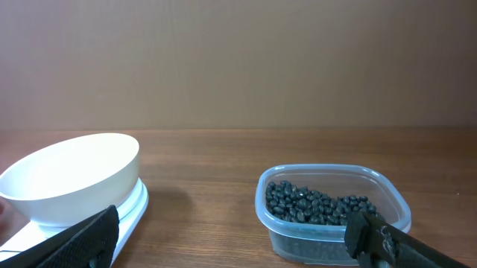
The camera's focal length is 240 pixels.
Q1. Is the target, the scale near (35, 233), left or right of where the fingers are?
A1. left

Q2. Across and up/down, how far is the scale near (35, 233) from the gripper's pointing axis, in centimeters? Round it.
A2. 27 centimeters left and 18 centimeters down

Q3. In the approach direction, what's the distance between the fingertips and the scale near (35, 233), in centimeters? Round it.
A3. 16 centimeters

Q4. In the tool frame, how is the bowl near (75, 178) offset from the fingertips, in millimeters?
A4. 248 millimeters left, 144 millimeters down and 232 millimeters forward

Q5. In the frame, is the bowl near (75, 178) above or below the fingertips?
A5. above

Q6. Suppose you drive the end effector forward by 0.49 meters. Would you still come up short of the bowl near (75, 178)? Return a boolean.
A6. false

